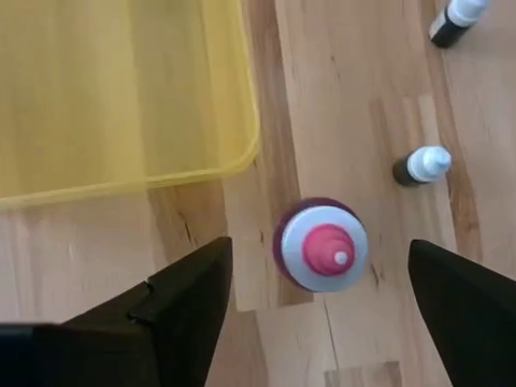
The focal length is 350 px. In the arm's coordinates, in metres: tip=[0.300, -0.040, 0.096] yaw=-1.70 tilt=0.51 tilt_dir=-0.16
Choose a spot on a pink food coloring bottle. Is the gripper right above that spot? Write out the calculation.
Pink food coloring bottle: at (319, 246)
Spot straight below the gripper: (328, 257)
Offset right in the image: about -0.003 m
Offset up in the image: about 0.003 m
Image right, in the arm's axes = (cos(yaw), sin(yaw)) = (cos(-1.70), sin(-1.70)) = (-0.129, -0.992)
Image up, in the arm's axes = (-sin(yaw), cos(yaw)) = (0.992, -0.129)
Move = offset right * image right + offset up * image up = -0.003 * (-0.129, -0.992) + 0.003 * (0.992, -0.129) = (0.003, 0.003) m
Goal = tip + move = (0.300, -0.040) + (0.003, 0.003) = (0.303, -0.037) m
Length of the move = sqrt(0.003^2 + 0.003^2) = 0.004 m
Lined up (within 0.02 m)? 0.004 < 0.02, so yes
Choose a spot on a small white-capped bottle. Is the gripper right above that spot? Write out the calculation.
Small white-capped bottle: at (421, 167)
Spot straight below the gripper: (328, 257)
Offset right in the image: about 0.052 m
Offset up in the image: about 0.042 m
Image right, in the arm's axes = (cos(yaw), sin(yaw)) = (cos(-1.70), sin(-1.70)) = (-0.129, -0.992)
Image up, in the arm's axes = (-sin(yaw), cos(yaw)) = (0.992, -0.129)
Move = offset right * image right + offset up * image up = 0.052 * (-0.129, -0.992) + 0.042 * (0.992, -0.129) = (0.035, -0.057) m
Goal = tip + move = (0.300, -0.040) + (0.035, -0.057) = (0.335, -0.097) m
Length of the move = sqrt(0.035^2 + (-0.057)^2) = 0.067 m
Lined up (within 0.02 m)? 0.067 >= 0.02, so no
